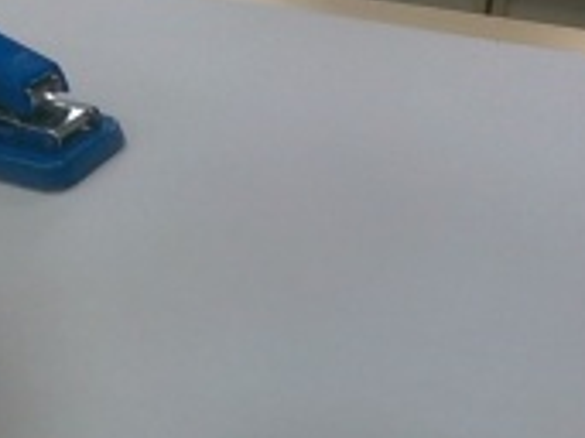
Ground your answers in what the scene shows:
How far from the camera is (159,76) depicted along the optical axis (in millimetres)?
367

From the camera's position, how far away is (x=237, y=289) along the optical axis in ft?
0.771

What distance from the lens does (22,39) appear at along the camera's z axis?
1.338 ft

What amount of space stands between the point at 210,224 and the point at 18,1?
0.279 m

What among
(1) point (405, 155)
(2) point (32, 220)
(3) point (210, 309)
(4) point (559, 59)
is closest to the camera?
(3) point (210, 309)

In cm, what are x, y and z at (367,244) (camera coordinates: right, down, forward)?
(2.6, 0.9, 25.6)

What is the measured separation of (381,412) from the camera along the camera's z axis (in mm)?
194

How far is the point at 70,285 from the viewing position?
234 millimetres

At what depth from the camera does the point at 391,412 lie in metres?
0.194

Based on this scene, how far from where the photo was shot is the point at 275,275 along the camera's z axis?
24.1 cm

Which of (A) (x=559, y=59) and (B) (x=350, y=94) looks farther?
(A) (x=559, y=59)

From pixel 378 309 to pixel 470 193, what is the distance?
0.260ft

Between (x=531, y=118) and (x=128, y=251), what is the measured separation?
193mm

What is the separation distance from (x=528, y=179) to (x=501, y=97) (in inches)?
2.97

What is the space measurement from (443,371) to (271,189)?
0.346 ft

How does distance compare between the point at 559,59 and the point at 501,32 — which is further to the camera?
the point at 501,32

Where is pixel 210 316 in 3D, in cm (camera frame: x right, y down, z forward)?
(-2.5, 2.9, 22.4)

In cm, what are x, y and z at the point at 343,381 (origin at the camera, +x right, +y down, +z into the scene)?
(1.4, 4.4, 20.3)

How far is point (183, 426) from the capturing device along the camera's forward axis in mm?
190

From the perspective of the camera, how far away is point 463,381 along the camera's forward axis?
20.4 centimetres

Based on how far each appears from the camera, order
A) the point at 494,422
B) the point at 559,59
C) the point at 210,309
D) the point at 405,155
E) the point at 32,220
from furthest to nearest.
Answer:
the point at 559,59, the point at 405,155, the point at 32,220, the point at 210,309, the point at 494,422

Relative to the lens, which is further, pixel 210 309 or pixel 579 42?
pixel 579 42

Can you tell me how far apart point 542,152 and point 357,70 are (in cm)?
10.8
